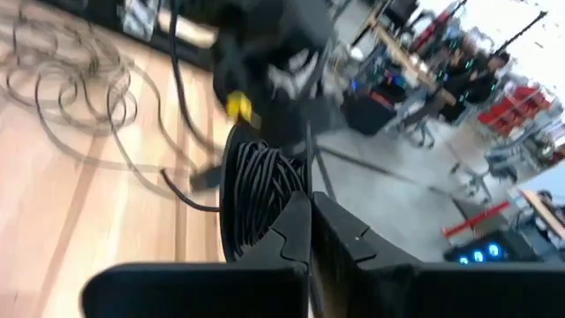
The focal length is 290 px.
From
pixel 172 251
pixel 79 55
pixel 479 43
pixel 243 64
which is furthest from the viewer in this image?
pixel 479 43

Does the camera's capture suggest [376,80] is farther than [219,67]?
Yes

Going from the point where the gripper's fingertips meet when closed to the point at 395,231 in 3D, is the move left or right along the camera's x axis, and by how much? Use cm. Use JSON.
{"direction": "right", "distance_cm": 86.9}

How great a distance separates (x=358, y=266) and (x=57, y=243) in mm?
339

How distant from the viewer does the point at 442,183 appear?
3422mm

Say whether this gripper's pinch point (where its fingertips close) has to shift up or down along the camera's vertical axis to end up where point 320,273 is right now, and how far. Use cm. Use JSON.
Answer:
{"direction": "down", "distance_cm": 1.7}

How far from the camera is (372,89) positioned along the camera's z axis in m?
2.943

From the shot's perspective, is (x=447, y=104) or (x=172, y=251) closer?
(x=172, y=251)

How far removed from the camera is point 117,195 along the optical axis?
0.350 m

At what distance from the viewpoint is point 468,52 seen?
2.989 metres

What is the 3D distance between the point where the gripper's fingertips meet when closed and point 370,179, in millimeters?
2512

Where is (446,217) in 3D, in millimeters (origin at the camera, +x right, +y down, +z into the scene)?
(1693, 625, 2897)

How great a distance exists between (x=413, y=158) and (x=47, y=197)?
361.3cm

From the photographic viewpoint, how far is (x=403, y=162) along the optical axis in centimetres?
313.2

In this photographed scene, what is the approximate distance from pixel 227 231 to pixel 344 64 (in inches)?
150.26

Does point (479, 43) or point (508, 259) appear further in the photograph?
point (479, 43)

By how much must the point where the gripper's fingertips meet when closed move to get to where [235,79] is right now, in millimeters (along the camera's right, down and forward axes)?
(-56, -95, 173)

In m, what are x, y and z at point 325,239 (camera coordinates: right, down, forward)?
(0.013, 0.024, 0.081)

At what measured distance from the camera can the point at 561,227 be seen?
2022 mm

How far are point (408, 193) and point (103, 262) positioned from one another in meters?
2.846

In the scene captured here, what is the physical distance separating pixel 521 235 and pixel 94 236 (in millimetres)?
3006

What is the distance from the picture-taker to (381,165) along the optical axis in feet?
9.182

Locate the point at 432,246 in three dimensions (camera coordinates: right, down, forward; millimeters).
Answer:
(1275, 753, 2386)

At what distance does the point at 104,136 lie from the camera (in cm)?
38.9

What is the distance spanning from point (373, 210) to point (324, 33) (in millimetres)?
2133

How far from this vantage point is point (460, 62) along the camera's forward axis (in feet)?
9.927

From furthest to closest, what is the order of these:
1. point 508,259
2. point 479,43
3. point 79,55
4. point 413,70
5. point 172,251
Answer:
point 479,43 → point 413,70 → point 508,259 → point 79,55 → point 172,251
